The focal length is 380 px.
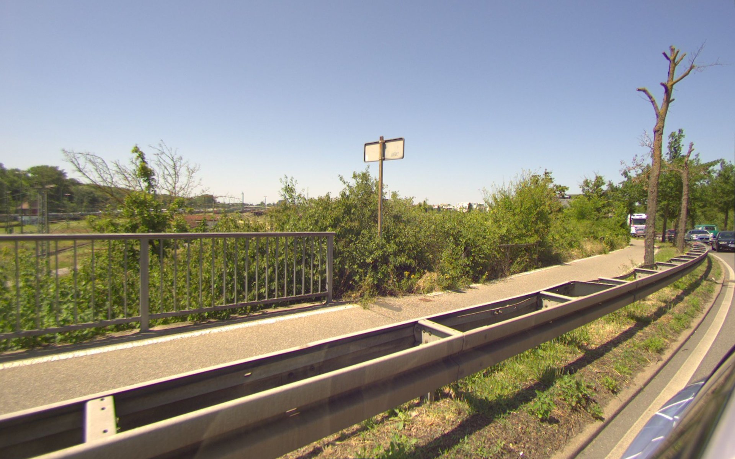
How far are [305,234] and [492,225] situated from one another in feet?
18.1

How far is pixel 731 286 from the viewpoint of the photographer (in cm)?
975

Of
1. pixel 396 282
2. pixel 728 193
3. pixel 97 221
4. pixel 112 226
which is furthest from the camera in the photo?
pixel 728 193

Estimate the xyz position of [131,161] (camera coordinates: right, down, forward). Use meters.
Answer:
(-4.84, -1.28, 7.96)

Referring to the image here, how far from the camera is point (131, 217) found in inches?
347

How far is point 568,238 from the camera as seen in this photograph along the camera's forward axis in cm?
1587

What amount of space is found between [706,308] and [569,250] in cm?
780

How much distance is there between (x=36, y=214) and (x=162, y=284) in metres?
45.0

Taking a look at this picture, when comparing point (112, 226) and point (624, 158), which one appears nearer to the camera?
point (112, 226)

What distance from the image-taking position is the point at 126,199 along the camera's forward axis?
8.15 meters

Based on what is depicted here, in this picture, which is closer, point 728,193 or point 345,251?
point 345,251

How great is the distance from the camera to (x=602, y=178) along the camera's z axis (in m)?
38.9

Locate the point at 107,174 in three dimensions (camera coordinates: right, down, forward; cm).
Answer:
(-563, -106, 838)

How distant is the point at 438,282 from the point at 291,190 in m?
3.12

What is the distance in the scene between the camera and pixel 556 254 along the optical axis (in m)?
13.1

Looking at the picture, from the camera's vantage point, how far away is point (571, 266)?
11745 mm

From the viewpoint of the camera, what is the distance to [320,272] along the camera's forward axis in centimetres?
537

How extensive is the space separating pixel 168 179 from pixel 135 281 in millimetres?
6561

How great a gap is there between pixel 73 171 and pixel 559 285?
10.4m

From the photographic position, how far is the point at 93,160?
9376 mm

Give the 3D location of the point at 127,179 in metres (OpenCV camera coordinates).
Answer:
(-4.96, -0.92, 8.02)

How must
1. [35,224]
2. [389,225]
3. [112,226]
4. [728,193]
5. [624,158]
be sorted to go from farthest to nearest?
[728,193] > [35,224] > [624,158] > [112,226] > [389,225]
